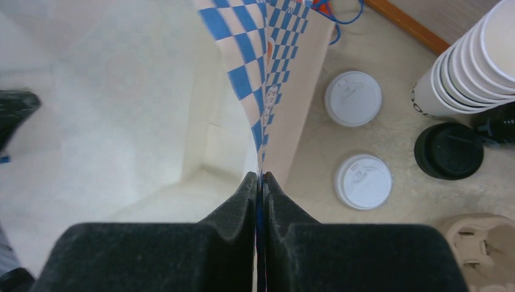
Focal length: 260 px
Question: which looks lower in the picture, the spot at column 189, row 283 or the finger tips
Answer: the spot at column 189, row 283

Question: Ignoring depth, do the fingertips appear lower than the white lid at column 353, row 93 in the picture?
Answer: yes

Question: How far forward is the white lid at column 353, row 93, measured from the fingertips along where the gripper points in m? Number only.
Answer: 0.253

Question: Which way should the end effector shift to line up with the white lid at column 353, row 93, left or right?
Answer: right

